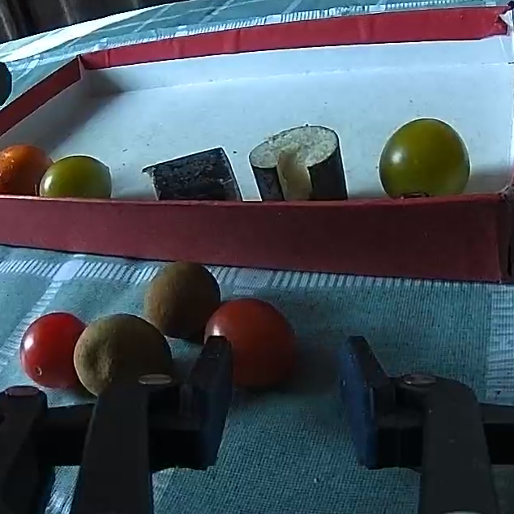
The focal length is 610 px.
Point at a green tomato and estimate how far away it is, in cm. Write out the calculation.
Position in the image: (424, 158)
Opposite edges: (380, 159), (468, 155)
Apparent size = √((468 - 380)² + (159 - 155)²) = 88 px
Actual size ≈ 3.3 cm
Distance from the camera = focal length · actual size / apparent size = 610 · 3.3 / 88 = 22.9 cm
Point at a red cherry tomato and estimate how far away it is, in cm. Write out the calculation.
Position in the image: (262, 340)
Opposite edges: (230, 301), (279, 383)
Apparent size = √((279 - 230)² + (383 - 301)²) = 96 px
Actual size ≈ 2.9 cm
Distance from the camera = focal length · actual size / apparent size = 610 · 2.9 / 96 = 18.4 cm
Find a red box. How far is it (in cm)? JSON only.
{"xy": [136, 106], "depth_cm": 39.7}
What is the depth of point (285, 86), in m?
0.366
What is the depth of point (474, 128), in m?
0.277
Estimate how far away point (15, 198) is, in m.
0.251
